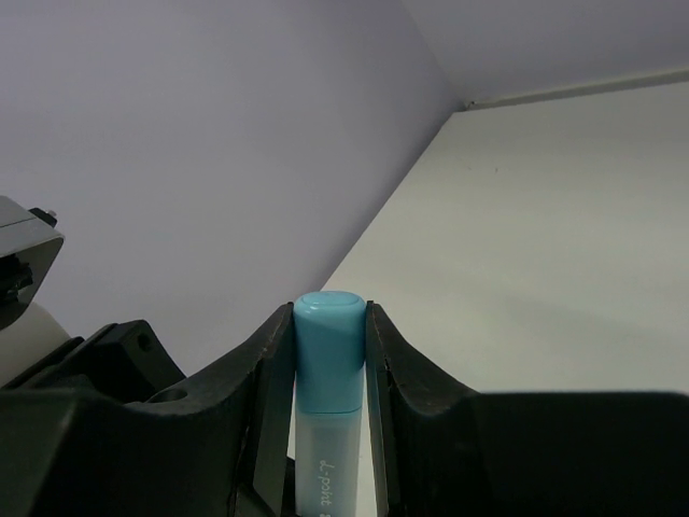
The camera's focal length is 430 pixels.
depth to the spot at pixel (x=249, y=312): 652 mm
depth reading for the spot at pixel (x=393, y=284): 564 mm
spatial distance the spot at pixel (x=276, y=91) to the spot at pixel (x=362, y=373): 546 mm
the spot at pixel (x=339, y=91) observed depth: 649 mm
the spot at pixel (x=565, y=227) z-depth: 441 mm
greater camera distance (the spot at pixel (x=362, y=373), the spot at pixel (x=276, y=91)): the spot at pixel (x=276, y=91)
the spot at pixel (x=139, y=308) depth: 570 mm
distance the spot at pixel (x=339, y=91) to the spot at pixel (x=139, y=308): 428 mm
